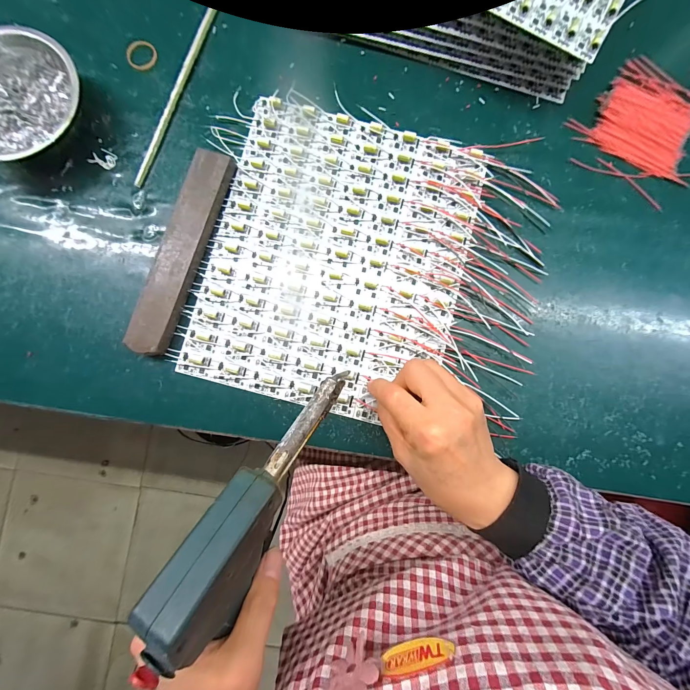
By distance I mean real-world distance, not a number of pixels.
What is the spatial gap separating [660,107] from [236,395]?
519mm

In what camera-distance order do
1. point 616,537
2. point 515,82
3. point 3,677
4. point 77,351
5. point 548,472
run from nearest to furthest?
point 616,537
point 548,472
point 77,351
point 515,82
point 3,677

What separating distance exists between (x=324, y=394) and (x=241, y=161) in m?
0.252

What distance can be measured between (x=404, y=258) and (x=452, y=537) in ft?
0.892

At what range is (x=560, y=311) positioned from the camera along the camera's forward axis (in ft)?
1.004

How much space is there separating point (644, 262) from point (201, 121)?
1.543 feet

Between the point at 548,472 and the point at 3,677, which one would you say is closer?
the point at 548,472

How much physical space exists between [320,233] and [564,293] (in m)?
0.250

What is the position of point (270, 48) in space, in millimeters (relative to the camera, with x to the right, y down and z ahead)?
(-78, -311, 326)

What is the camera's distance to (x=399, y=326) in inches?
11.81

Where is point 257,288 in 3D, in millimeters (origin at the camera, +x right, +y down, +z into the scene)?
(-85, -56, 304)

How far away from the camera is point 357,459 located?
0.367m

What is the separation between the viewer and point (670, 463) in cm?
29.0

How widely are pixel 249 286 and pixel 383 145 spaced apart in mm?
199

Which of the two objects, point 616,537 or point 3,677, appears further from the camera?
point 3,677

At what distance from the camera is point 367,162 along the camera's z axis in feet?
1.028

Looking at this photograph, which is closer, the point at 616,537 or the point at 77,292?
the point at 616,537

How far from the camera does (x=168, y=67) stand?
0.322 metres

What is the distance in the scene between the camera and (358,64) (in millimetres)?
325

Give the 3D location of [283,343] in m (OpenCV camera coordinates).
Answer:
(-0.059, -0.001, 0.297)

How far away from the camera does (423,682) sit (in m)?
0.163

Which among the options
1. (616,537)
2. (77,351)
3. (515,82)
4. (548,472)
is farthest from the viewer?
(515,82)

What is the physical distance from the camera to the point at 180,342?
0.971 feet
